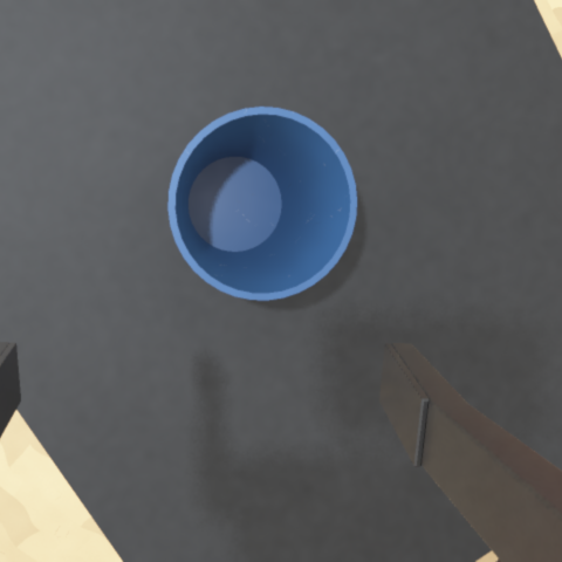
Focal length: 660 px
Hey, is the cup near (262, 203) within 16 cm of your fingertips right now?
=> no
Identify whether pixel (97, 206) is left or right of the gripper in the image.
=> left
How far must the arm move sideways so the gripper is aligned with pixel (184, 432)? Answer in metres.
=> left 0.011 m
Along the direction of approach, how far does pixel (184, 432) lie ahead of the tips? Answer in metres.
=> 0.204 m
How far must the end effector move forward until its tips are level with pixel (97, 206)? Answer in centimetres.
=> 22.3 cm
